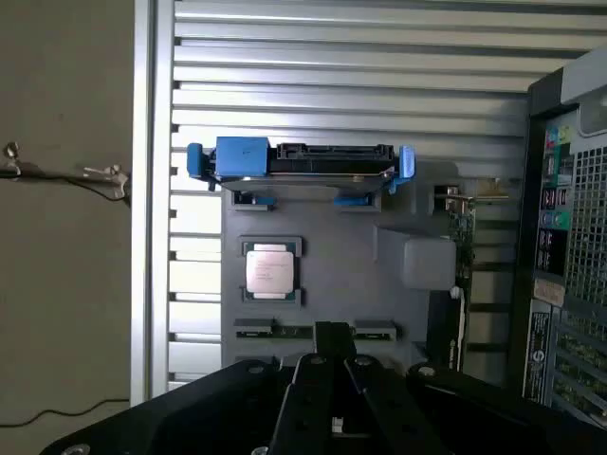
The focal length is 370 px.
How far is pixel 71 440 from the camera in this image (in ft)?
0.239

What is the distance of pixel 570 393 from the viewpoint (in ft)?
1.001

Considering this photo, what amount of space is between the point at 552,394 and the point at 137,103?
457 millimetres

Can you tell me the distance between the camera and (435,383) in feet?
0.321

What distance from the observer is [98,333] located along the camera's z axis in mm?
1192

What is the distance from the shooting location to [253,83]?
0.347 m

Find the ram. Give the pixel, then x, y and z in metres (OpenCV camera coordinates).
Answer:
(270, 332), at (-0.029, 0.090, 0.336)

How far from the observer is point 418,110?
1.132ft

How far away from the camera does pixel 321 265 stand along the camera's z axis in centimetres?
34.5

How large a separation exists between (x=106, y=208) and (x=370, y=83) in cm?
106.6

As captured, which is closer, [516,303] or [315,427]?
[315,427]

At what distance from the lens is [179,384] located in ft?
1.191

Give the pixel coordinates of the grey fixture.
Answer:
(332, 270)

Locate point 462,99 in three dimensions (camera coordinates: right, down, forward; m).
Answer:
(0.148, -0.123, 0.344)

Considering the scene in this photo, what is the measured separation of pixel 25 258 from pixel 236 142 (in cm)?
132.7

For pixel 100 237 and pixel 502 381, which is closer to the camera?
pixel 502 381

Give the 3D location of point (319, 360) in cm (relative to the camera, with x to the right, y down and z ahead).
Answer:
(0.5, 3.8, 10.9)

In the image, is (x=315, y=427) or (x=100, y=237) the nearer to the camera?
(x=315, y=427)

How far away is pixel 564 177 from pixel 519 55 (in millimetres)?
128
